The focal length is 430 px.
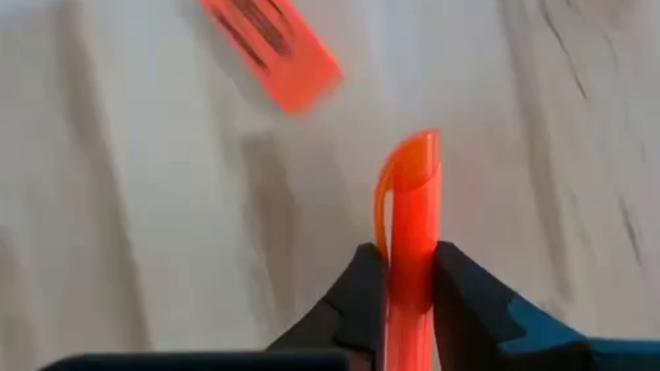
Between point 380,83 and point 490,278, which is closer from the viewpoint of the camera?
point 490,278

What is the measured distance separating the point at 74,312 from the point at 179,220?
5.3 centimetres

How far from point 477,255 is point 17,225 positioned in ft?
0.512

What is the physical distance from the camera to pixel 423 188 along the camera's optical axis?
0.096m

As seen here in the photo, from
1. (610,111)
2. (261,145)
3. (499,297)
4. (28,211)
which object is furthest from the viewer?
(28,211)

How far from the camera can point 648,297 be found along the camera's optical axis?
4.23 inches

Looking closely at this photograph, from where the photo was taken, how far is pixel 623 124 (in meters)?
0.106

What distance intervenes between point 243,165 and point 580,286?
4.12 inches

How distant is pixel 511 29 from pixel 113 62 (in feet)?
0.405

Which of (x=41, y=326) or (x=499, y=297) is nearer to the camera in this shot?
(x=499, y=297)

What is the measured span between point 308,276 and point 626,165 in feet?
0.313

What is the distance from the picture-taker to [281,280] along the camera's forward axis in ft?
0.439

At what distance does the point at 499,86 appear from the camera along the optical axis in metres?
0.114

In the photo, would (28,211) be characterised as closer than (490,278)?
No

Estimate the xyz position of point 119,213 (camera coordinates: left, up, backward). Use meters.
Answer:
(0.069, -0.009, -0.147)

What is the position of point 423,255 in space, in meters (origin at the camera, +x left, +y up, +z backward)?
(-0.022, -0.016, -0.096)

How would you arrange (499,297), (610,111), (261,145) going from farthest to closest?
(261,145) > (610,111) > (499,297)

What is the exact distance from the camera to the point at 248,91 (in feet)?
0.435

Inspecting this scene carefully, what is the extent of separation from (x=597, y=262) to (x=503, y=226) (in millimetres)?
27

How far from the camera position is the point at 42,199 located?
6.05 inches

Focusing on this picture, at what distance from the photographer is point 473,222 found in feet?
0.387

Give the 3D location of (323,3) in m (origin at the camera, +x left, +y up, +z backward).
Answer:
(0.002, 0.053, -0.125)

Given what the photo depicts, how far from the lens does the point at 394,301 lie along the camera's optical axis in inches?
3.89
